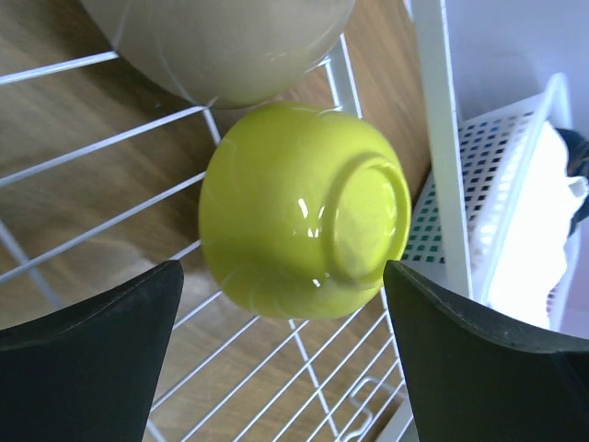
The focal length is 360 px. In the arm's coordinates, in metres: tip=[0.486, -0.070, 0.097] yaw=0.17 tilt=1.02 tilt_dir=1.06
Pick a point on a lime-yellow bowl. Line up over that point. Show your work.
Lime-yellow bowl: at (306, 204)
Spot straight below the gripper: (281, 270)
Error right in the picture: about 0.003 m
Error up in the picture: about 0.028 m
Picture right, in the arm's axes = (cos(yaw), sin(yaw)) = (cos(0.17), sin(0.17)) = (0.986, 0.169)
Picture up, in the arm's axes = (-sin(yaw), cos(yaw)) = (-0.169, 0.986)
Move = error right * picture right + error up * picture up = 0.003 * (0.986, 0.169) + 0.028 * (-0.169, 0.986) = (-0.002, 0.028) m
Target = tip + move = (0.486, -0.070) + (-0.002, 0.028) = (0.484, -0.042) m
Length of the move = sqrt((-0.002)^2 + 0.028^2) = 0.028 m
Lined up to begin with (within 0.02 m)? 0.028 >= 0.02, so no
